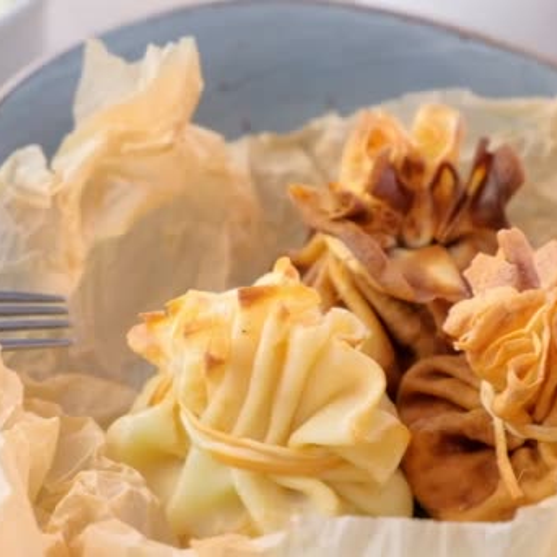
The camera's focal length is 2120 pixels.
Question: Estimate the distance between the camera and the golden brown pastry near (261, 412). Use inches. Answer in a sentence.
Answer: The golden brown pastry near (261, 412) is at a depth of 18.8 in.

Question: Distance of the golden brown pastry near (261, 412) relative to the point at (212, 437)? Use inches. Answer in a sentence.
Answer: Measured point to point, the point at (212, 437) and the golden brown pastry near (261, 412) are 0.5 in apart.

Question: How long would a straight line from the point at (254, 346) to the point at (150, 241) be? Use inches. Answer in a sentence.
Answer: The estimated distance from the point at (150, 241) to the point at (254, 346) is 4.2 in.

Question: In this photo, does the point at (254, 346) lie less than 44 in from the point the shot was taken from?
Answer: yep

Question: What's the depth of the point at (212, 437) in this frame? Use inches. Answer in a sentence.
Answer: Along the camera's viewing axis, the point at (212, 437) is 18.8 in out.

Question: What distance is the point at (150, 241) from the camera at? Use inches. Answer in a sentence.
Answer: The camera is separated from the point at (150, 241) by 22.8 in.

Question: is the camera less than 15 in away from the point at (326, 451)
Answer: nope

